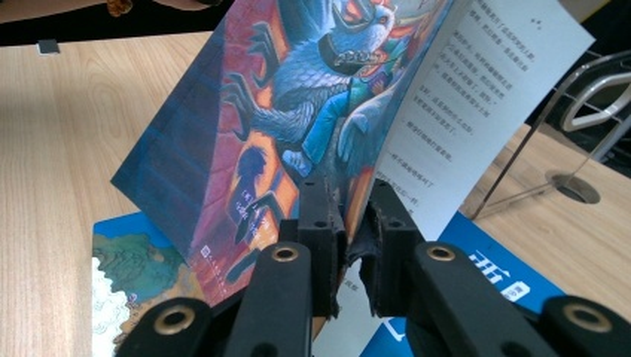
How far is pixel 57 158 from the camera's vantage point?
0.926 feet

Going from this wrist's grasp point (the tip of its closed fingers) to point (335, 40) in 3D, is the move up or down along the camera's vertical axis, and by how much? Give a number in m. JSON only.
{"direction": "up", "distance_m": 0.064}

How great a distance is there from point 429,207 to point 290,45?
9.9 cm

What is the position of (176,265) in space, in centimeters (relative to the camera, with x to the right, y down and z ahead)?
(-8.0, 5.0, 18.5)

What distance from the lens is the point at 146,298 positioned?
169mm

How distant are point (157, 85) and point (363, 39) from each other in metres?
0.35

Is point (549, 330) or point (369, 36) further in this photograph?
point (369, 36)

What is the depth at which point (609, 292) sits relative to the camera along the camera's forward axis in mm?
246

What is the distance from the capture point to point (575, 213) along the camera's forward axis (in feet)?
1.02

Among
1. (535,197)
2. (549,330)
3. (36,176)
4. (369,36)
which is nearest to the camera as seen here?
(549,330)

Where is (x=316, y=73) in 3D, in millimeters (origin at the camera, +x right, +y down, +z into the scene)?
(1, -45, 139)

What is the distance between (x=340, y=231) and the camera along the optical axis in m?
0.08

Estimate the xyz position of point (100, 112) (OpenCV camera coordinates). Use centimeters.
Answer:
(-22.8, -7.0, 34.1)

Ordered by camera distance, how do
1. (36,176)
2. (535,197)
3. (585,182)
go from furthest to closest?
(585,182) > (535,197) > (36,176)

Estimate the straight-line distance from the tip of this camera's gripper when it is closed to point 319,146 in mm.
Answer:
25

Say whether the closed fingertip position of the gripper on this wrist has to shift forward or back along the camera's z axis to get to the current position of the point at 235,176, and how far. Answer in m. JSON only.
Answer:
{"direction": "forward", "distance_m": 0.046}

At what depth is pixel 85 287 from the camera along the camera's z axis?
0.20 m

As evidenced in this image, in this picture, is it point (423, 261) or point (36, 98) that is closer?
point (423, 261)

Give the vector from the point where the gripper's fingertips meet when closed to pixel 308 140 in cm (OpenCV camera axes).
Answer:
(-1.1, -2.2, 2.0)

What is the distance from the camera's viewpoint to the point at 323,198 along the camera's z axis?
92 mm

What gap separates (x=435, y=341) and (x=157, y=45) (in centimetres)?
55.3

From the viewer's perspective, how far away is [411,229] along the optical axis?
75 millimetres

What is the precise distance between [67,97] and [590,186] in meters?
0.58

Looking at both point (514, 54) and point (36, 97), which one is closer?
point (514, 54)

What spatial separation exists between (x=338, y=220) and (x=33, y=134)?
352 millimetres

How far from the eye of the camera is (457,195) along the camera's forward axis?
0.489ft
